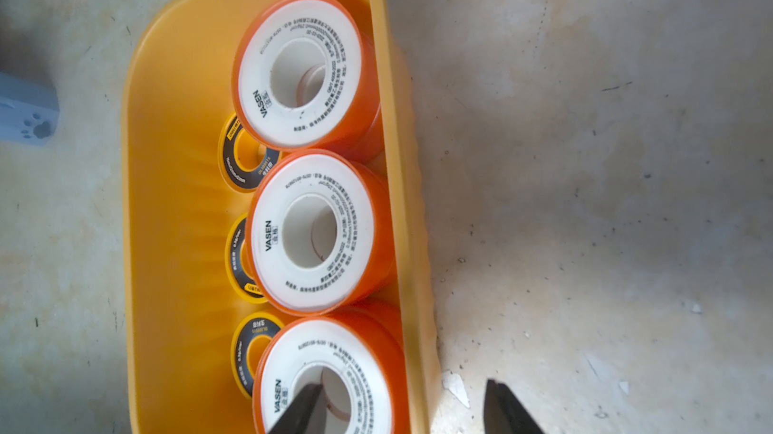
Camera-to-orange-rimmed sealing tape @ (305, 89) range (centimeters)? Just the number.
16.5
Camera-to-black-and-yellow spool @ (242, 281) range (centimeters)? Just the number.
19.7
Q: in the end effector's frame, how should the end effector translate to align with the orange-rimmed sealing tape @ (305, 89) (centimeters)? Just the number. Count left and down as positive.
[+4.5, -7.1]
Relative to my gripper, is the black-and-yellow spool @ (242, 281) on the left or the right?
left
